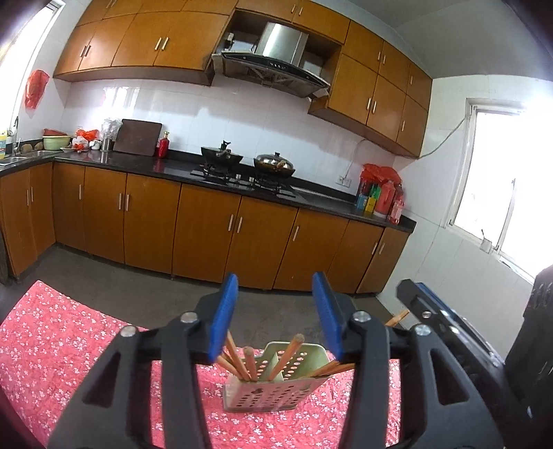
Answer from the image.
which nearer the spot at x=411, y=81 vs the perforated utensil holder at x=273, y=387 = The perforated utensil holder at x=273, y=387
more distant: the spot at x=289, y=340 or the spot at x=401, y=187 = The spot at x=401, y=187
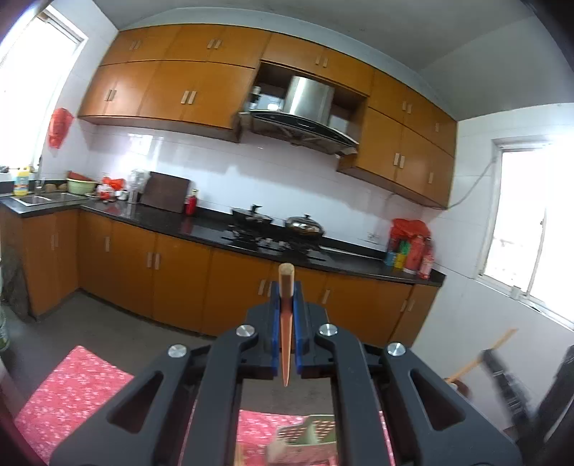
which nearer the spot at x=318, y=348 vs the spot at x=324, y=386 = The spot at x=318, y=348
more distant: the spot at x=315, y=321 or the spot at x=228, y=78 = The spot at x=228, y=78
